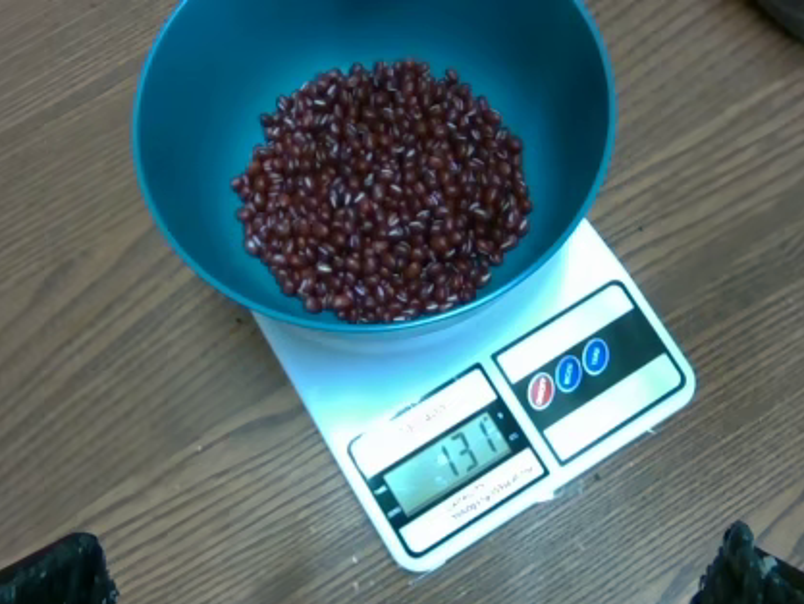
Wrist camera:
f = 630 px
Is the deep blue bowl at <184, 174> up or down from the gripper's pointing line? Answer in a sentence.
You'd move up.

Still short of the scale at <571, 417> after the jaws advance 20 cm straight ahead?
No

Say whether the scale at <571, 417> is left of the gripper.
No

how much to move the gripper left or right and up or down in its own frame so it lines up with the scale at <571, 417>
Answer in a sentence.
It's 6.7 cm right and 7.2 cm down in the gripper's frame.

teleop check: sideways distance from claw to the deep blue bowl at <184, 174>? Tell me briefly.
Approximately 8.9 cm left.

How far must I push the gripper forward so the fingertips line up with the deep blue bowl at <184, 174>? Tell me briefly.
17.3 cm along the approach axis.

